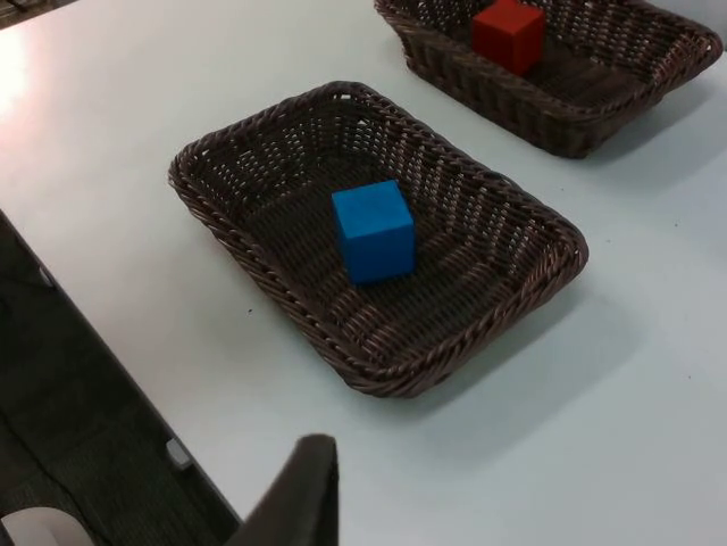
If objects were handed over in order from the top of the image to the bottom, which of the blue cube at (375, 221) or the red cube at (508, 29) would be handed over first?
The red cube.
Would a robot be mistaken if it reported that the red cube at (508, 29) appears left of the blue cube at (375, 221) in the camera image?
Yes.
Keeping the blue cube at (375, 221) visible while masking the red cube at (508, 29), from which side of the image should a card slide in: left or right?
Right.
